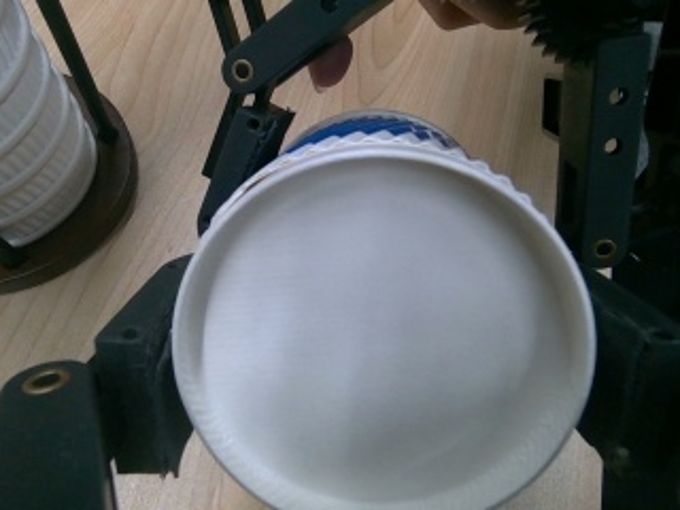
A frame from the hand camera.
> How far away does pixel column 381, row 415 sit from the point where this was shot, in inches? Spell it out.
Three inches.
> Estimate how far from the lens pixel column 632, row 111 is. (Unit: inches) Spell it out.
Four inches.
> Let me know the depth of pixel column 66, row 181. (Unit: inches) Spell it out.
Seven inches.
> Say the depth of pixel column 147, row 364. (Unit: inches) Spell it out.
Three inches.
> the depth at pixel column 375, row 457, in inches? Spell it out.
Three inches.
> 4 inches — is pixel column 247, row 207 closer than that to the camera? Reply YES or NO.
YES.
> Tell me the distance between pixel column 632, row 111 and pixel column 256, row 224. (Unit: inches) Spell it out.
Three inches.
